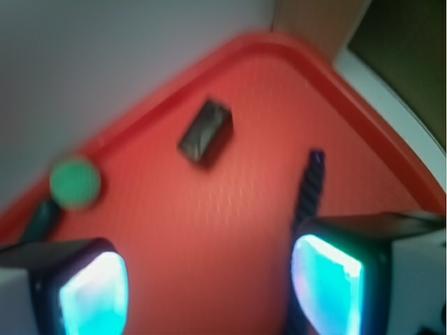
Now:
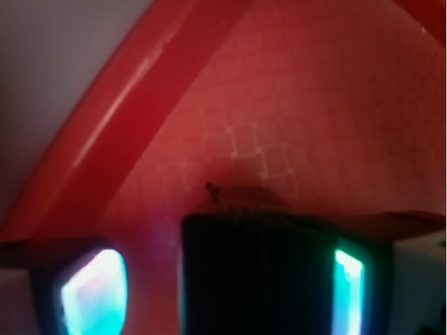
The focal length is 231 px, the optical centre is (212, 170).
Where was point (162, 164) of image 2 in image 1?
[188, 106]
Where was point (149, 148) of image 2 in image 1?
[186, 100]
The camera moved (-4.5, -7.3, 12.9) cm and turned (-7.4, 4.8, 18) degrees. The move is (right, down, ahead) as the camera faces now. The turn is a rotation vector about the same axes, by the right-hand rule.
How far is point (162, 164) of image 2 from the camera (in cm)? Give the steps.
Match in image 1: (188, 106)
Lens distortion: small
Corrected for the turn = (188, 106) rotated by (7.4, -4.8, -18) degrees = (142, 86)
Disparity in y = 86 − 164 = -78 px
Pixels from centre = 86 − 170 = -84 px
Depth = (focal length × move down − pixels from centre × move ahead) / disparity = (231 × (-7.3) − (-84) × 12.9) / (-78) = (-1686.3 − (-1083.6)) / (-78) = -602.7 / (-78) = 7.7 cm
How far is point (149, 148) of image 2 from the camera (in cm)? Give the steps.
Match in image 1: (186, 100)
Lens distortion: small
Corrected for the turn = (186, 100) rotated by (7.4, -4.8, -18) degrees = (138, 80)
Disparity in y = 80 − 148 = -68 px
Pixels from centre = 80 − 170 = -90 px
Depth = (focal length × move down − pixels from centre × move ahead) / disparity = (231 × (-7.3) − (-90) × 12.9) / (-68) = (-1686.3 − (-1161)) / (-68) = -525.3 / (-68) = 7.7 cm
